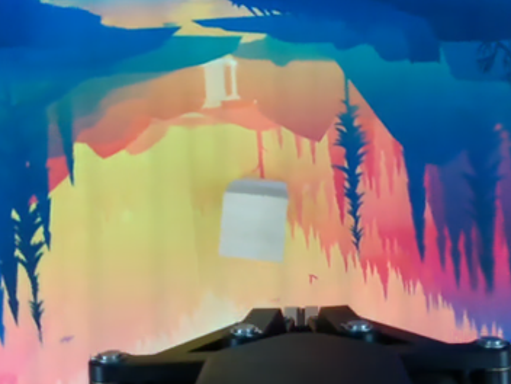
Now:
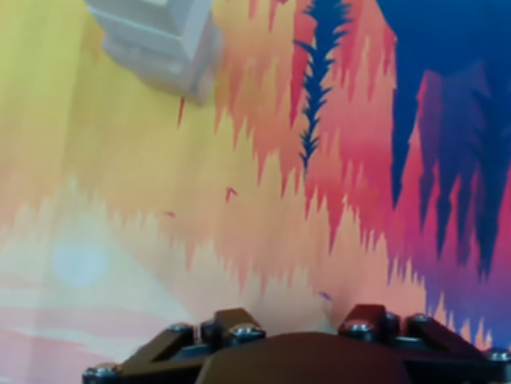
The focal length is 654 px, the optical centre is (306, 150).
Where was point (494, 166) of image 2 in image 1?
[485, 220]
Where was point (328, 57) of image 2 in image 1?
[358, 171]
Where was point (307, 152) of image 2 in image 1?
[356, 239]
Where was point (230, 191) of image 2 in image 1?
[311, 276]
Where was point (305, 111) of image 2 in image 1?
[349, 212]
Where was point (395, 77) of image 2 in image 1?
[406, 174]
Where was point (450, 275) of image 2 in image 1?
[468, 298]
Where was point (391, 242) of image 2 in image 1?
[425, 285]
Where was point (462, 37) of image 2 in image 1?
[448, 136]
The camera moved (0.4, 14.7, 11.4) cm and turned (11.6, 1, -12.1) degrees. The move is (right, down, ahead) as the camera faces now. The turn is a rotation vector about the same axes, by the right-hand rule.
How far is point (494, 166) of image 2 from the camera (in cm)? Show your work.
Match in image 1: (485, 220)
Lens distortion: small
Corrected for the turn = (485, 220) rotated by (-11.6, -1, 12.1) degrees = (448, 394)
Disparity in y = 394 - 166 = 228 px
Pixels from centre = 394 - 150 = 244 px
Depth = (focal length * move down - pixels from centre * move ahead) / disparity = (654 * 14.7 - 244 * 11.4) / 228 = (9613.8 - 2781.6) / 228 = 6832.2 / 228 = 30.0 cm
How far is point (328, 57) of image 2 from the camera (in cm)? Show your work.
Match in image 1: (358, 171)
Lens distortion: small
Corrected for the turn = (358, 171) rotated by (-11.6, -1, 12.1) degrees = (328, 315)
Disparity in y = 315 - 57 = 258 px
Pixels from centre = 315 - 150 = 165 px
Depth = (focal length * move down - pixels from centre * move ahead) / disparity = (654 * 14.7 - 165 * 11.4) / 258 = (9613.8 - 1881) / 258 = 7732.8 / 258 = 30.0 cm
